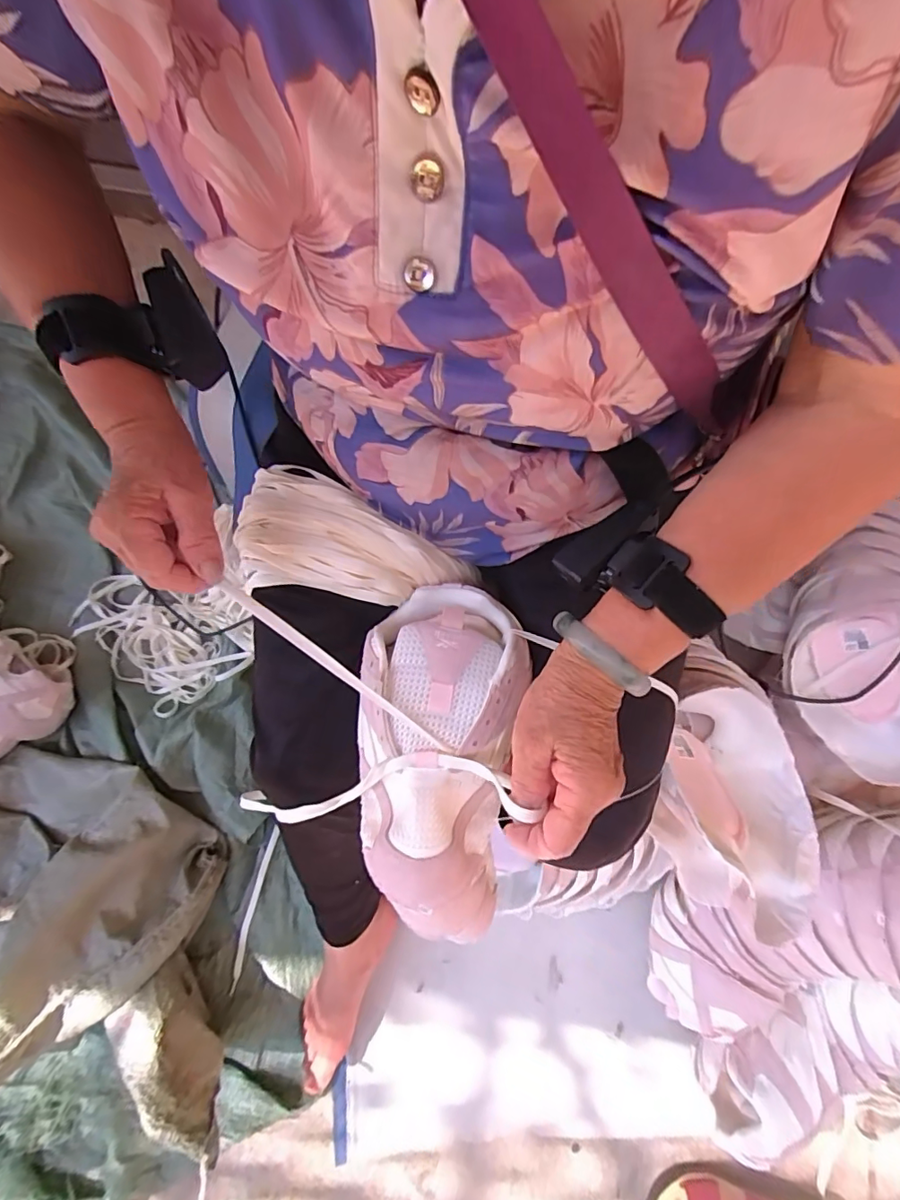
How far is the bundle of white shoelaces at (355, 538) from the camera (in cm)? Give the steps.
Edges: (232, 544), (475, 569)
Actual size ≈ 19.4 cm
Size in pixels = sqrt((475 - 232)^2 + (569 - 544)^2) = 244 px
Focal length ≈ 510 px
Distance = focal length * actual size / size in pixels = 510 * 19.4 / 244 = 40.5 cm
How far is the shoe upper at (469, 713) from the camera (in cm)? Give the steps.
Edges: (466, 585), (421, 937)
Actual size ≈ 25.1 cm
Size in pixels = sqrt((466 - 421)^2 + (937 - 585)^2) = 355 px
Distance = focal length * actual size / size in pixels = 510 * 25.1 / 355 = 36.1 cm
